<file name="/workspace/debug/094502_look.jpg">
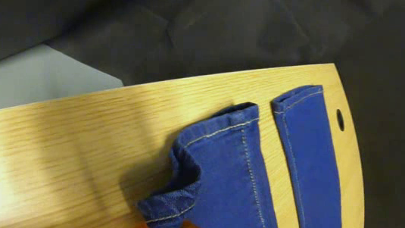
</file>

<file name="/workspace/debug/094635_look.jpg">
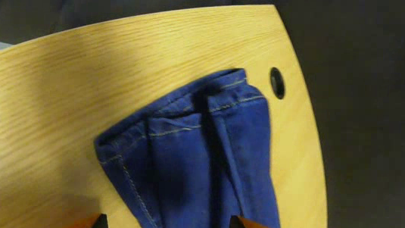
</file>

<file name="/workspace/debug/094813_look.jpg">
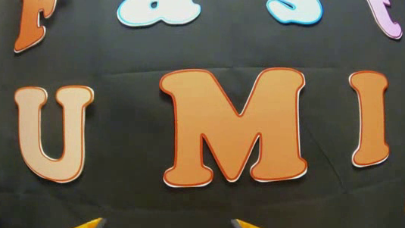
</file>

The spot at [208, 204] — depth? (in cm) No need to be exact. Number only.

53

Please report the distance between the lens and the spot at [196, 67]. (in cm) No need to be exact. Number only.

56

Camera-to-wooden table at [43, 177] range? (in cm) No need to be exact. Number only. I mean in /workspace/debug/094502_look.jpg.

12

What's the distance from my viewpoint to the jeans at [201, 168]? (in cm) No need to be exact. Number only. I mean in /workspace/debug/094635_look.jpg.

21

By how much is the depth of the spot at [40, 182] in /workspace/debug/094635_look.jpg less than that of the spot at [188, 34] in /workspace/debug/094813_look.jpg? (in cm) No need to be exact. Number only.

44

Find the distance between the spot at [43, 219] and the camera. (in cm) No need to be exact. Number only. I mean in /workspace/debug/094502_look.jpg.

11

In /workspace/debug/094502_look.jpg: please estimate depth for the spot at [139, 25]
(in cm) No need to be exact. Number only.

80

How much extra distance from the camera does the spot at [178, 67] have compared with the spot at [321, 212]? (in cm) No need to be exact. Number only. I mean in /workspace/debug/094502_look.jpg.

56

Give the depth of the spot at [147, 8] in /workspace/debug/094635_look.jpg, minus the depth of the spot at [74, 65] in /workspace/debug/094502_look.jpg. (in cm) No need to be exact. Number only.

-42

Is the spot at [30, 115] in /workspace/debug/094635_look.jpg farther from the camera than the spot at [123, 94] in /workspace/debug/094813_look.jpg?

no

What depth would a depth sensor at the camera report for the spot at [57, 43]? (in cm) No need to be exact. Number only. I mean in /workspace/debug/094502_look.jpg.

85

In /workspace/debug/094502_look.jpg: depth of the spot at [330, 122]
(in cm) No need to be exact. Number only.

47

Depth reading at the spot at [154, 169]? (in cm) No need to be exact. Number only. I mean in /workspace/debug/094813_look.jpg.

53

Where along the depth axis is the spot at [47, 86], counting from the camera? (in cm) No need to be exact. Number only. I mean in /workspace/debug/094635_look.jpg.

13

